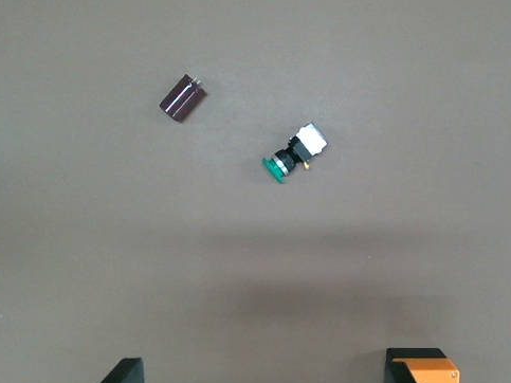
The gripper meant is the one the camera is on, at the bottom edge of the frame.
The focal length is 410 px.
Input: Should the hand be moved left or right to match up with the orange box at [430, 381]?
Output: Right.
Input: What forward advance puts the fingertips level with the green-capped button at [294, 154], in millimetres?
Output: ~352 millimetres.
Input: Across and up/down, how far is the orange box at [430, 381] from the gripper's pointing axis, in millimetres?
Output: Right 182 millimetres, down 179 millimetres.
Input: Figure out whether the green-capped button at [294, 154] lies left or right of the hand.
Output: Right.
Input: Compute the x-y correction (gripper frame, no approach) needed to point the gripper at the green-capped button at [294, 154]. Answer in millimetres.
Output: Right 14 millimetres, up 100 millimetres.
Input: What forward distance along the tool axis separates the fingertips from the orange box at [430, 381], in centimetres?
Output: ~32.3 centimetres.
